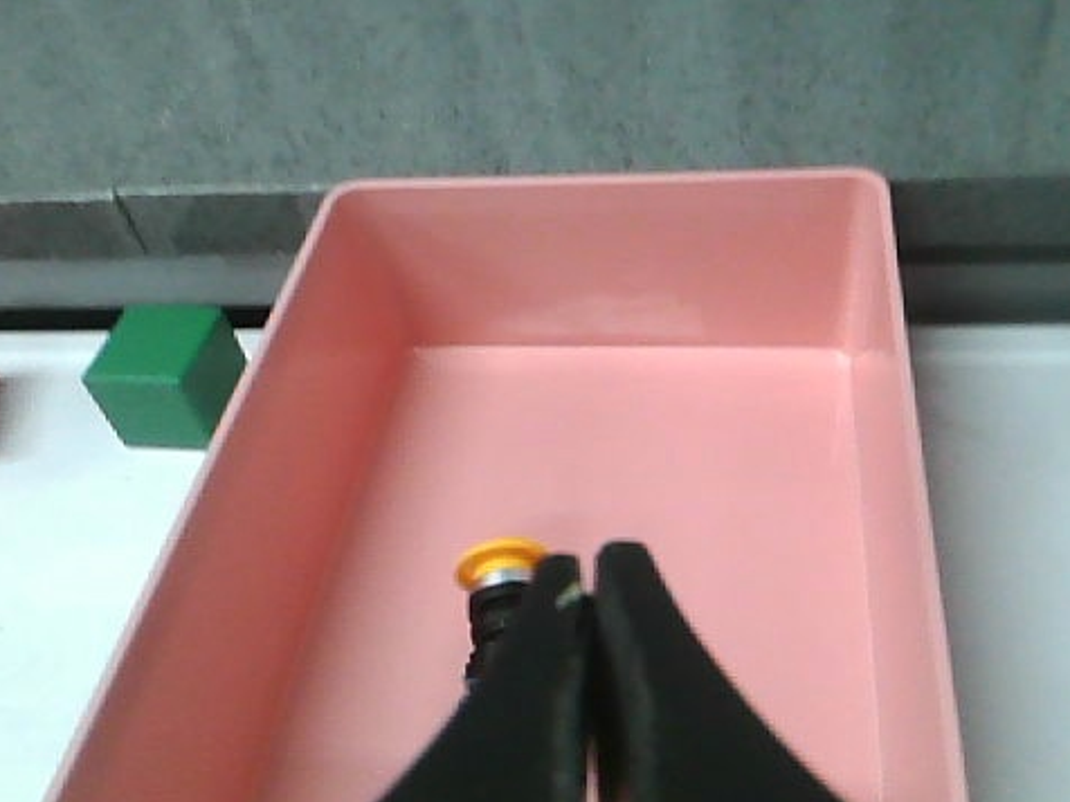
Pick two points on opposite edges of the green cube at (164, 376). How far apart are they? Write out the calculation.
True size: about 6.5 cm
Opposite edges: (164, 306), (164, 445)
Apparent size = 445 - 306 = 139 px
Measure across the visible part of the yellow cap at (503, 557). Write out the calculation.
True size: about 3.3 cm
Opposite edges: (457, 572), (541, 545)
Apparent size = sqrt((541 - 457)^2 + (572 - 545)^2) = 88 px
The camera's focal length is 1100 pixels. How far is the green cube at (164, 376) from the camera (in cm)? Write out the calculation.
Distance from the camera = focal length * true size / apparent size = 1100 * 6.5 / 139 = 51.4 cm
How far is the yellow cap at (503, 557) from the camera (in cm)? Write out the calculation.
Distance from the camera = focal length * true size / apparent size = 1100 * 3.3 / 88 = 41.2 cm
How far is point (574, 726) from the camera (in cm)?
8.1
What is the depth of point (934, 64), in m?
0.522
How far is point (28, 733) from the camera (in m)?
0.427
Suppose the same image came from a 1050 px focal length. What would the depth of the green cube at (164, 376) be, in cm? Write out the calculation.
Distance from the camera = focal length * true size / apparent size = 1050 * 6.5 / 139 = 49.1 cm
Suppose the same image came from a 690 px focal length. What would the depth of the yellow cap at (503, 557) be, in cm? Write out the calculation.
Distance from the camera = focal length * true size / apparent size = 690 * 3.3 / 88 = 25.9 cm
